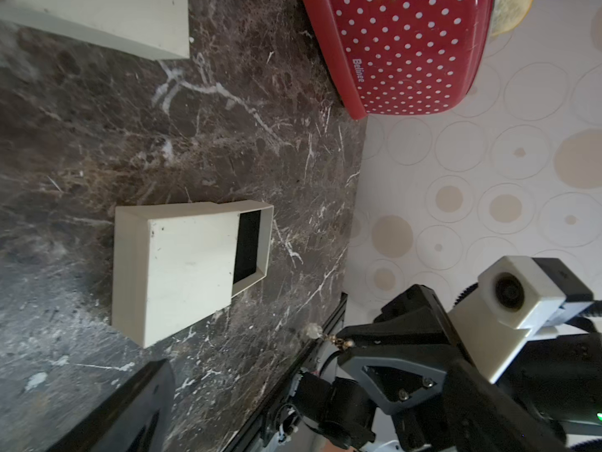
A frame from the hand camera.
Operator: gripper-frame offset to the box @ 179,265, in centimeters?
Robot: 8.4cm left, 2.3cm down and 9.0cm forward
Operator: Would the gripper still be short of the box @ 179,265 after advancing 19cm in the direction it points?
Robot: no
